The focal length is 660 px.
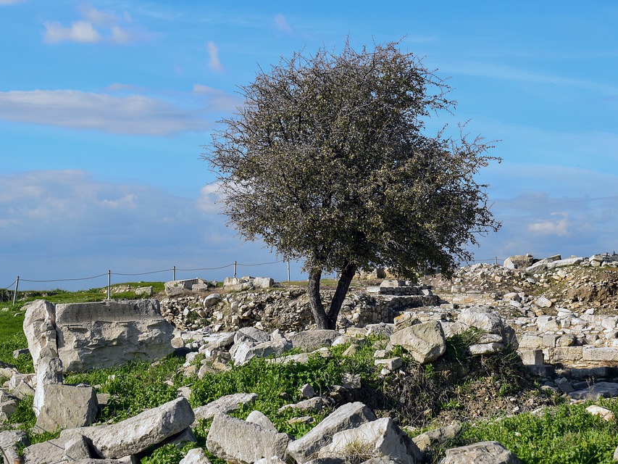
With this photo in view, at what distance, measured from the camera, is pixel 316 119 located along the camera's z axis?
1636 cm

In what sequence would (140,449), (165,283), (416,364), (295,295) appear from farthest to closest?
(165,283) → (295,295) → (416,364) → (140,449)

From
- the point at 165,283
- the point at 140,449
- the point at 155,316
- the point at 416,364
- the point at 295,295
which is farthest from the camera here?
the point at 165,283

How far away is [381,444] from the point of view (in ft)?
20.9

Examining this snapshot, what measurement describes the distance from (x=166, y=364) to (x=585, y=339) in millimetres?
12062

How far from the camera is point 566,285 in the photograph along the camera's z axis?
25.5m

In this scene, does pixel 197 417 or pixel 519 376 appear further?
pixel 519 376

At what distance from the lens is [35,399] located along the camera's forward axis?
10.4 m

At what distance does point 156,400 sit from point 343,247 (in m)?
6.86

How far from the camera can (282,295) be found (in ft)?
78.3

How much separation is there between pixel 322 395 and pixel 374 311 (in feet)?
45.2

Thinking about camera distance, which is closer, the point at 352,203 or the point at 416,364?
the point at 416,364

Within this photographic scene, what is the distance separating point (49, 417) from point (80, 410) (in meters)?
0.43

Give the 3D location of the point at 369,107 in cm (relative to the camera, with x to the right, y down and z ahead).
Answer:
(151, -308, 1633)

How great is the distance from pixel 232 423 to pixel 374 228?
8.92m

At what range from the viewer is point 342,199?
1581 cm

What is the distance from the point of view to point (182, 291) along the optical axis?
27036 mm

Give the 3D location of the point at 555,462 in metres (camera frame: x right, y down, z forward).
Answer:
(2.46, 2.30, 6.56)

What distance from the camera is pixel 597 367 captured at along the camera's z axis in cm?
1527

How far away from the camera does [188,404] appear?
800cm

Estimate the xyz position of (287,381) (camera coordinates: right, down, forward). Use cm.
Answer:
(-30, 213, 943)

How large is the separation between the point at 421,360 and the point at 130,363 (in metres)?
6.20

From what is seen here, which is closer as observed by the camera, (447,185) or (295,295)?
(447,185)
